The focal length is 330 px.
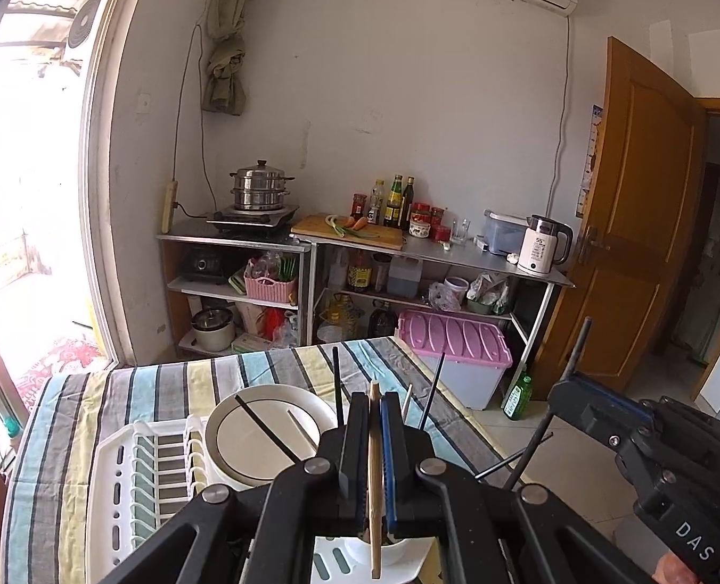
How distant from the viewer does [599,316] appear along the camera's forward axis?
133.5cm

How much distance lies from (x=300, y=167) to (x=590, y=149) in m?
1.581

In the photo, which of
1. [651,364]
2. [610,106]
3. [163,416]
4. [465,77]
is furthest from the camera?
[651,364]

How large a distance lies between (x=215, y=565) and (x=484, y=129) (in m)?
1.755

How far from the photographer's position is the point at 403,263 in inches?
62.08

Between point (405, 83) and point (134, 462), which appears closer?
point (134, 462)

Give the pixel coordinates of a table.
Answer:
(88,397)

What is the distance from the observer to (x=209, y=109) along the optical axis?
4.527 feet

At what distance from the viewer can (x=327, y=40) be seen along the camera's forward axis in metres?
1.322

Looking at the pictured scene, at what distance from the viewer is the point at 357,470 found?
0.250 ft

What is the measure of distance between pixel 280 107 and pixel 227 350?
1286mm

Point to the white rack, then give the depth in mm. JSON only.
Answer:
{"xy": [125, 477], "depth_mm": 283}

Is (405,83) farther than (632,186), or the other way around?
(405,83)

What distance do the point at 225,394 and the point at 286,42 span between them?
1726 mm

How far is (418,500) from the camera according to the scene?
0.068 m

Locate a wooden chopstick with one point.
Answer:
[376,477]

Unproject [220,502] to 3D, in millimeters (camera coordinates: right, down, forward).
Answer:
(-34, 49, 61)

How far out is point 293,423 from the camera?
0.359 m

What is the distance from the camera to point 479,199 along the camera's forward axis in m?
1.550

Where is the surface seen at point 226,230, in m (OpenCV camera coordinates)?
(-0.568, -0.270, 1.300)
